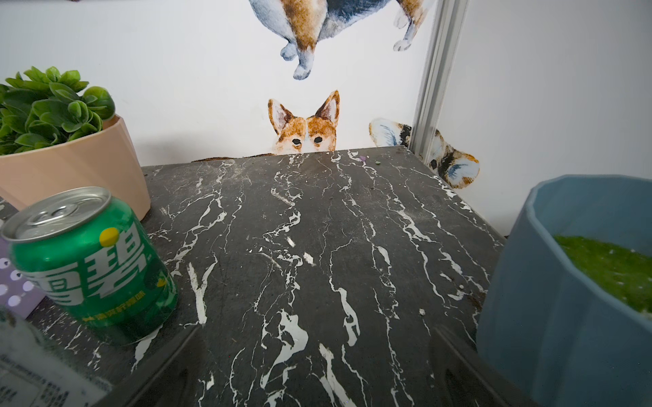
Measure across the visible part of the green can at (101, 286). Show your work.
True size ≈ 11.9 cm
Edge pixels: (49, 197), (134, 341)
Size in the image = sqrt((134 - 49)^2 + (341 - 197)^2) = 167 px
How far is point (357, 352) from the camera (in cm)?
18.4
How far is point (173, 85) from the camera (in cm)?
42.4
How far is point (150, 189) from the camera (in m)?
0.394
